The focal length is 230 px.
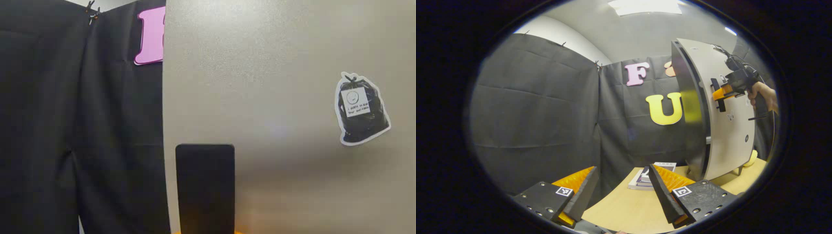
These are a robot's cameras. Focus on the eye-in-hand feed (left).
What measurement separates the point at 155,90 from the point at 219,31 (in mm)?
712

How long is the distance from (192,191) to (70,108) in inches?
39.86

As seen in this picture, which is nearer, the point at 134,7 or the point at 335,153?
the point at 335,153

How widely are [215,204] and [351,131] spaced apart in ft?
0.353

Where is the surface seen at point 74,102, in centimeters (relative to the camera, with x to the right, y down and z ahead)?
(-62.8, -9.3, 90.0)

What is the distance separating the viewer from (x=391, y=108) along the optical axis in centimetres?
11.9

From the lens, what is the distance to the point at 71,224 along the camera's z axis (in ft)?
2.580

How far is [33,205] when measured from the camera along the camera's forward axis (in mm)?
763

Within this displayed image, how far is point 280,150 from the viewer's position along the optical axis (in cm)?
14.7

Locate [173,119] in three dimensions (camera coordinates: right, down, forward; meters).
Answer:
(-0.028, 0.002, 0.176)

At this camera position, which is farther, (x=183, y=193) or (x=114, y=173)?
(x=114, y=173)

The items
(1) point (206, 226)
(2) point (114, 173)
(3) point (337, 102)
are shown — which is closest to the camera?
(1) point (206, 226)

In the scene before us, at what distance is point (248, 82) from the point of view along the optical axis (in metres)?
0.160

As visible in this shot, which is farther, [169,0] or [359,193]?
[169,0]

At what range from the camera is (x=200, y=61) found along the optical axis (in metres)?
0.172

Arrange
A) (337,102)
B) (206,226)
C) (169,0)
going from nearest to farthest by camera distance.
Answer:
(206,226) → (337,102) → (169,0)

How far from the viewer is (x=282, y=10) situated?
0.154 metres

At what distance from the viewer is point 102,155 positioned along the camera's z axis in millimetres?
829

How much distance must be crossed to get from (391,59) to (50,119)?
1.175m

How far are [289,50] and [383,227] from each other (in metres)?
0.175

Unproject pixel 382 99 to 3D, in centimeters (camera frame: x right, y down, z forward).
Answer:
(12.5, -1.7, 12.2)

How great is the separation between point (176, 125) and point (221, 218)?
0.093m

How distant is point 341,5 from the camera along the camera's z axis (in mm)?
135
